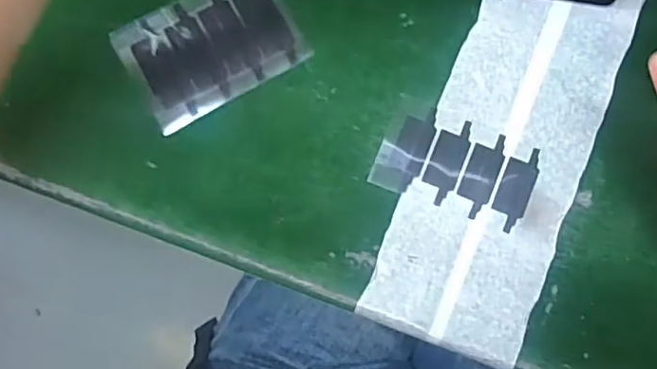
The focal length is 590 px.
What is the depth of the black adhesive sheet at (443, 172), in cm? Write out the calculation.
Opposite edges: (384, 137), (532, 193)
Actual size ≈ 9.0 cm
Size in pixels = √((532 − 384)² + (193 − 137)²) = 158 px
Depth = focal length × actual size / size in pixels = 590 × 9.0 / 158 = 33.6 cm
